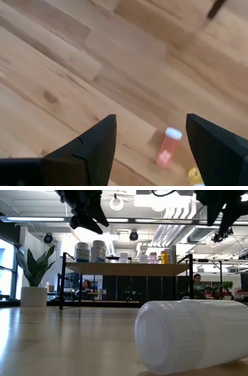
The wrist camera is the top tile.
Along where the gripper points, the separation between its tips and the pink bottle near (166,147) is 16 cm.
Seen from the wrist camera, the pink bottle near (166,147) sits off the gripper axis vertically, at 15 cm down.
For the fingers to line up with the pink bottle near (166,147), the hand should shift 4 cm right.
